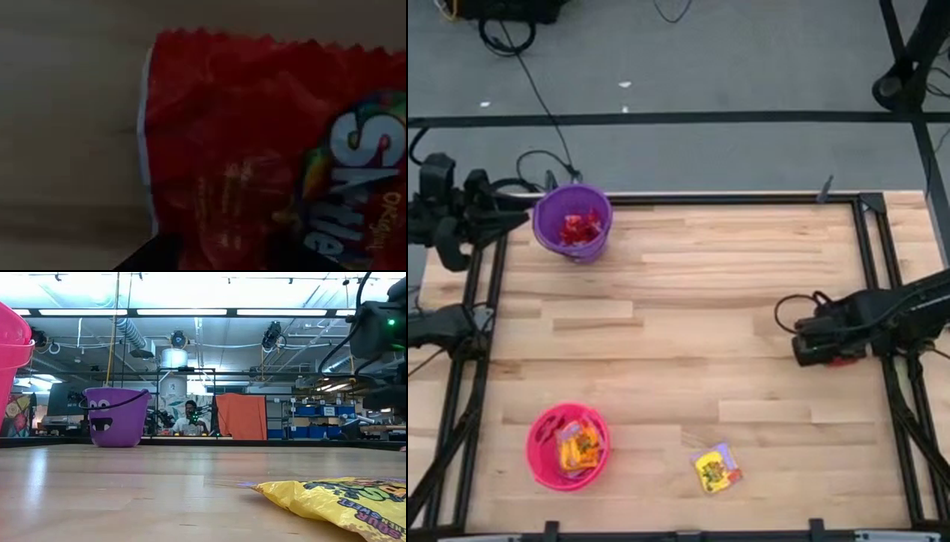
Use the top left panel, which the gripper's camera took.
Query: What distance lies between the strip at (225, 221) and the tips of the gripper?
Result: 1.4 cm
